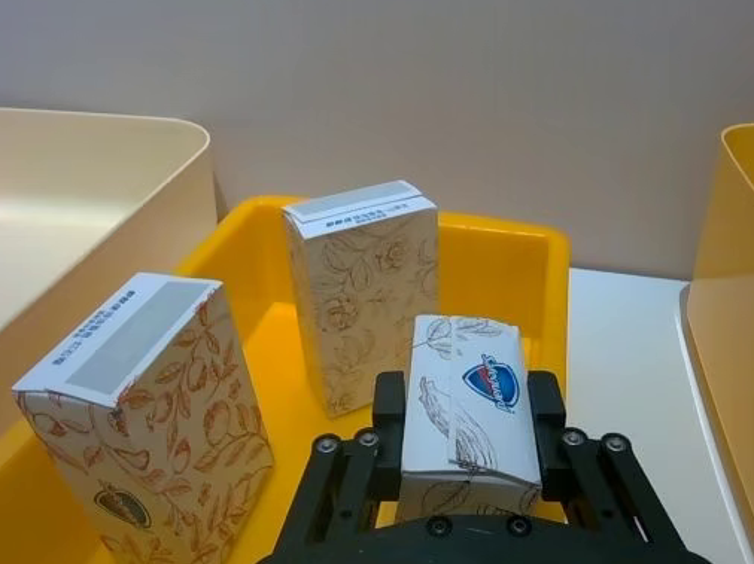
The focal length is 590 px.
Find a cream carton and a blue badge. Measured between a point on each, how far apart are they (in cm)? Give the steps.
Cream carton: at (142, 411), depth: about 16.7 cm
Blue badge: at (490, 378), depth: about 16.2 cm
Gap in the image plane: about 10.0 cm
Depth gap = 16.7 - 16.2 = 0.5 cm
Total distance = sqrt(gap in the image plane^2 + depth gap^2) = sqrt(10.0^2 + 0.5^2) = 10.0 cm
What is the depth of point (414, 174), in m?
0.398
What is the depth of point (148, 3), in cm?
36.5
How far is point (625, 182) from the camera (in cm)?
37.3
